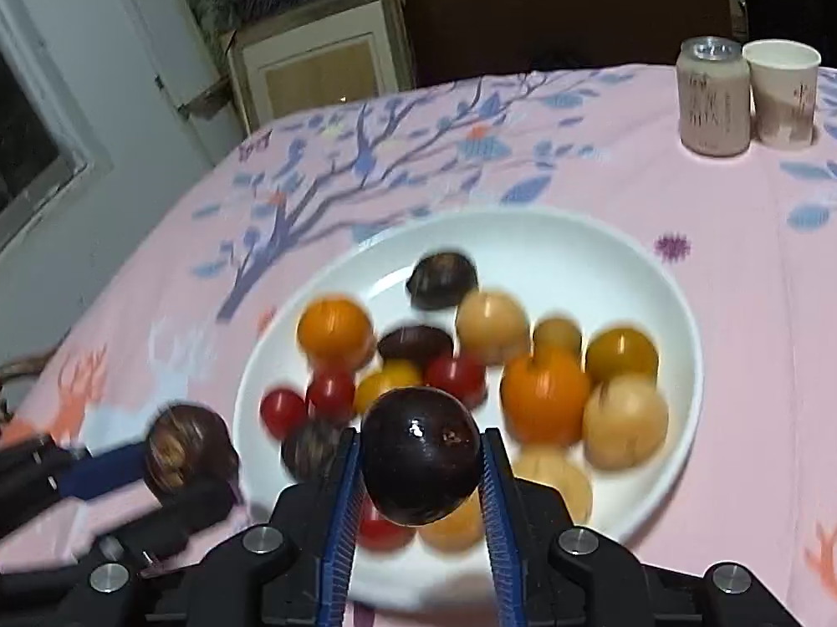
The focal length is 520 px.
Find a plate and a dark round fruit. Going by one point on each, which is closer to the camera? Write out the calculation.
Plate: pixel (565, 262), depth ≈ 31.8 cm
Dark round fruit: pixel (421, 455), depth ≈ 10.3 cm
Compare the depths: 10.3 < 31.8
Closer: dark round fruit
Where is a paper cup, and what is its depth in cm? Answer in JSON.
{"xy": [783, 70], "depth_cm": 29.8}
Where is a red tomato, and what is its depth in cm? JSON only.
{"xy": [282, 406], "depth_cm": 27.7}
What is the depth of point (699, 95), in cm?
34.4
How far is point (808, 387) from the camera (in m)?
0.22
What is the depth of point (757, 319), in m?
0.26
